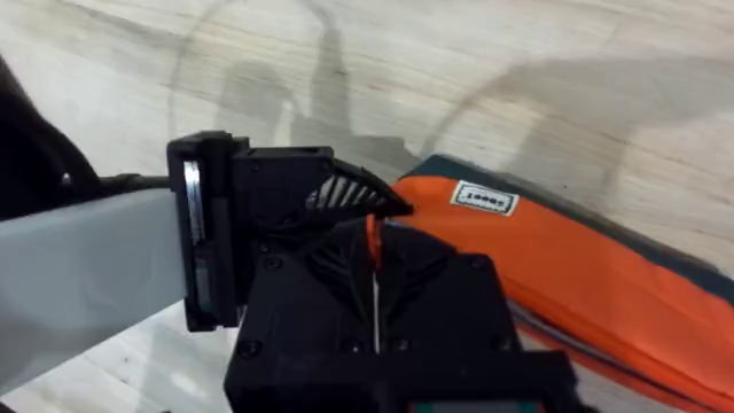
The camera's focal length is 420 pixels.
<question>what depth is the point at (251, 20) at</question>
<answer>34.2 centimeters</answer>
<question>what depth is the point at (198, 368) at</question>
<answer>41.3 centimeters</answer>
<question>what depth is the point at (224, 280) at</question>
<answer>21.4 centimeters</answer>
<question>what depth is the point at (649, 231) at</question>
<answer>26.9 centimeters</answer>
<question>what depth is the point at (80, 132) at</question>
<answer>42.2 centimeters</answer>
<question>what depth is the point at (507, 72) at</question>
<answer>28.4 centimeters</answer>
